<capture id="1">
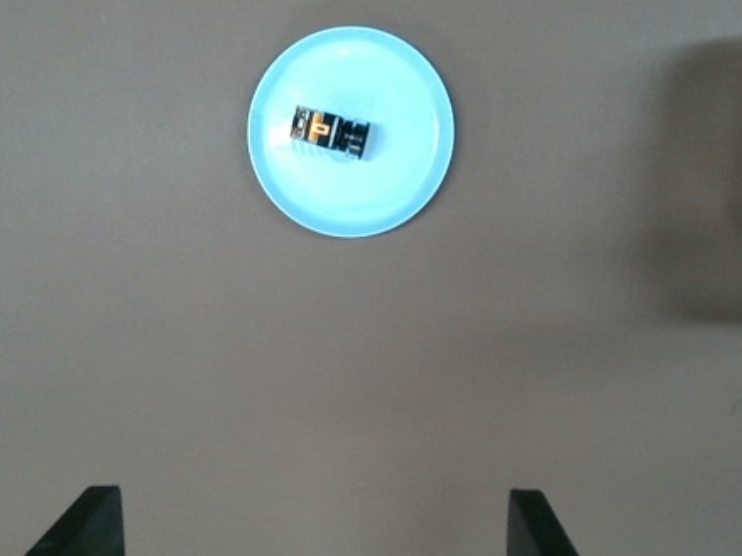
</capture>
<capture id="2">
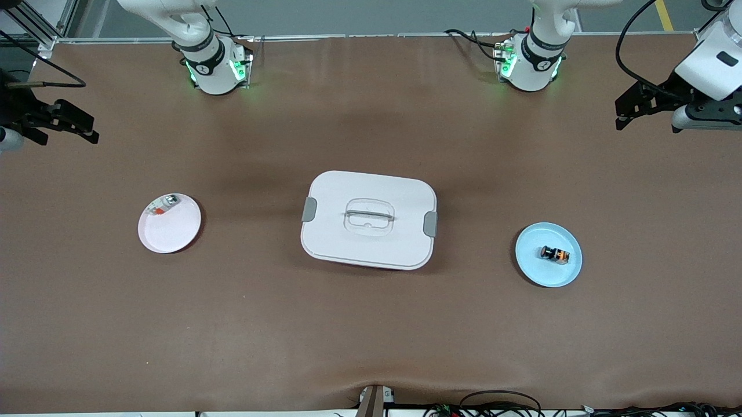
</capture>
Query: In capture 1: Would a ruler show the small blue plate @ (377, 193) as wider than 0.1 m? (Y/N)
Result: Y
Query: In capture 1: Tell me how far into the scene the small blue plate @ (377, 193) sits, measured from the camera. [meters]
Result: 0.603 m
